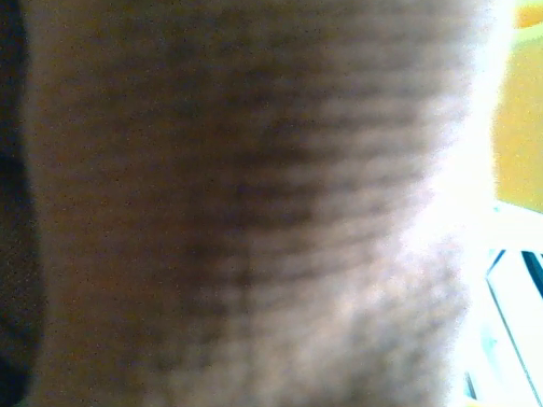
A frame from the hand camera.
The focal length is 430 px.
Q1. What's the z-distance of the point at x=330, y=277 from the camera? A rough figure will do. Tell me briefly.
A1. It's 51 mm away.

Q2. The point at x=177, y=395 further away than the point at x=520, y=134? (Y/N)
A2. N.

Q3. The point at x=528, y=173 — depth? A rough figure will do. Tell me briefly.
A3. Somewhere near 76 mm.

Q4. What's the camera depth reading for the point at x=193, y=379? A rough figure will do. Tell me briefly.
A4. Looks like 47 mm.

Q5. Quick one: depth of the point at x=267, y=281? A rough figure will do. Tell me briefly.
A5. Its depth is about 50 mm.

